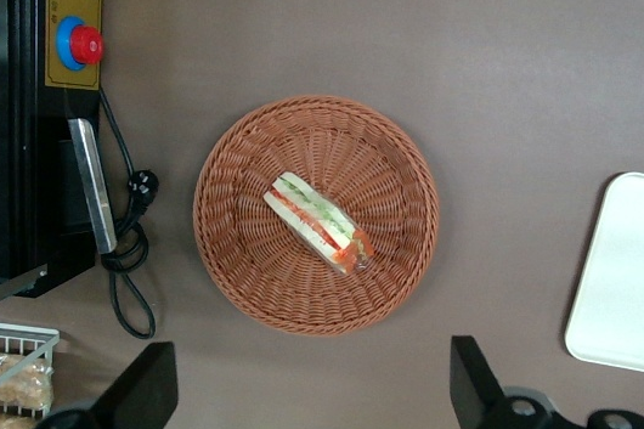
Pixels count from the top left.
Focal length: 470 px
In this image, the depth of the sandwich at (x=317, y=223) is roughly 52.0 cm.
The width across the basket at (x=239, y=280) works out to 29.5 cm.
